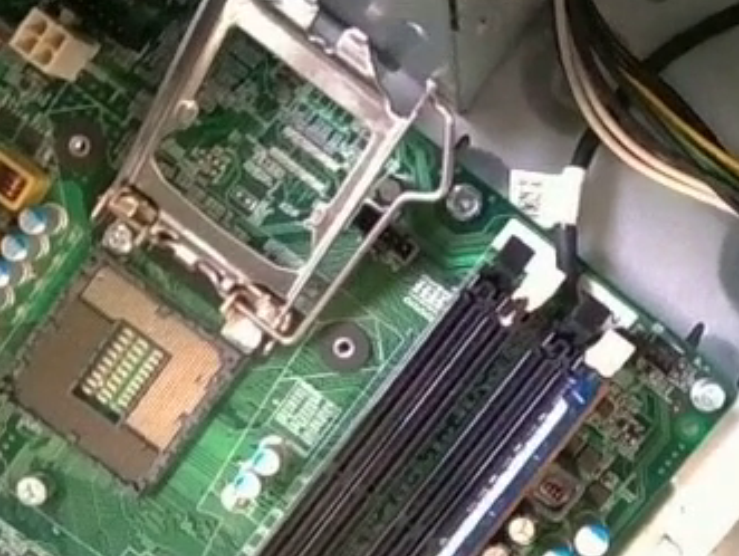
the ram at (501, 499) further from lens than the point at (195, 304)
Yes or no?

No

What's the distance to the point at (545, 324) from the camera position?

19.5 centimeters

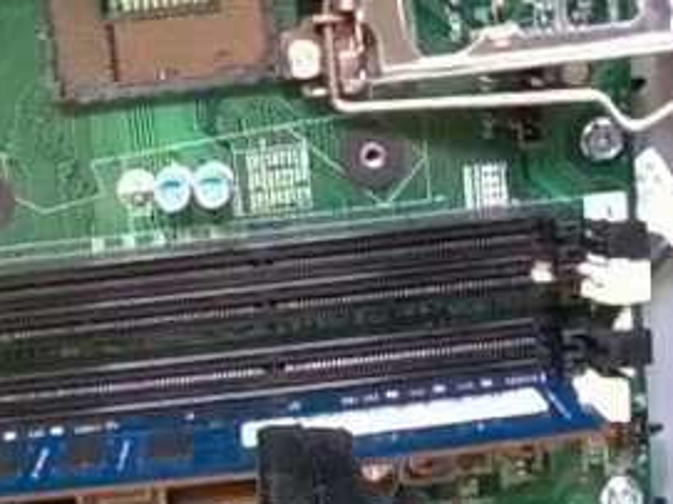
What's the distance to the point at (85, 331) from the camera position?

18.4 centimeters

